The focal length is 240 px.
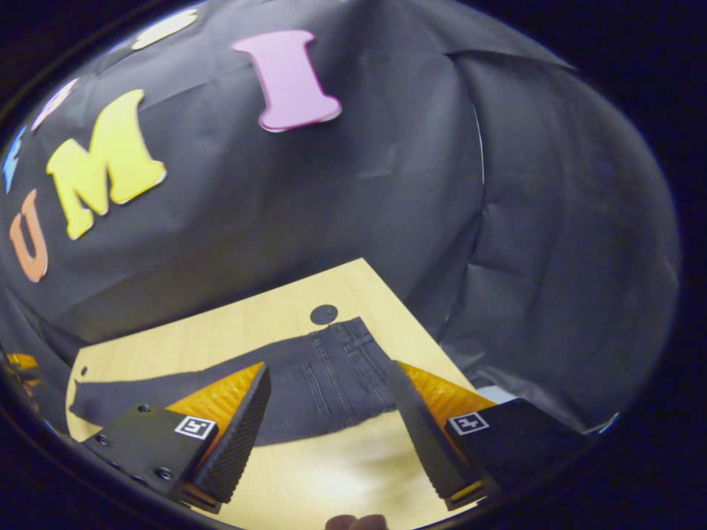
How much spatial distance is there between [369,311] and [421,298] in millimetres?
410

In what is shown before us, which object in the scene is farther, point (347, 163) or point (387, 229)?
point (387, 229)

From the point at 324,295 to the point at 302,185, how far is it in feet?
0.857

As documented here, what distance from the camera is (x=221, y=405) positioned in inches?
3.15

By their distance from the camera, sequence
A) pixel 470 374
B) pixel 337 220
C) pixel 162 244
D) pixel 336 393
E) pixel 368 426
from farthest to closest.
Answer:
pixel 470 374, pixel 337 220, pixel 162 244, pixel 336 393, pixel 368 426

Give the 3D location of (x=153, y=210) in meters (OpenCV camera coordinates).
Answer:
(-0.384, -0.126, 0.329)

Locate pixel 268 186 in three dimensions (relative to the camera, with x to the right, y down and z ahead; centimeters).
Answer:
(-16.2, -17.5, 41.8)

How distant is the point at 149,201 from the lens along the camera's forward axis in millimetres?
317

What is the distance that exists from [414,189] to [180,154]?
0.525m

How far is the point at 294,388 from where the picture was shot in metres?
0.288

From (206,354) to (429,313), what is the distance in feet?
2.561

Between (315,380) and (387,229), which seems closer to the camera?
(315,380)

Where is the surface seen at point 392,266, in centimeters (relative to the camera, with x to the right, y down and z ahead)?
(10.7, 0.3, 63.7)

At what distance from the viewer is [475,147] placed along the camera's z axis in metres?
0.518

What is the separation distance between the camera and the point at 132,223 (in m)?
0.318

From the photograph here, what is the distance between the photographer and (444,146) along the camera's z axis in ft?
1.642

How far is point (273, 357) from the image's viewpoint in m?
0.339

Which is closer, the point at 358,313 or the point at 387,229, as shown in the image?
the point at 358,313

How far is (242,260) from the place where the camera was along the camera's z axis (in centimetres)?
48.1

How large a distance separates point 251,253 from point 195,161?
254mm

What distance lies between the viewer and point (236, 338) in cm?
40.2

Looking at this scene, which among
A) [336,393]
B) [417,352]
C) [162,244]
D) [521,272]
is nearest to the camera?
[336,393]

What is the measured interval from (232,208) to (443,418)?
473 millimetres
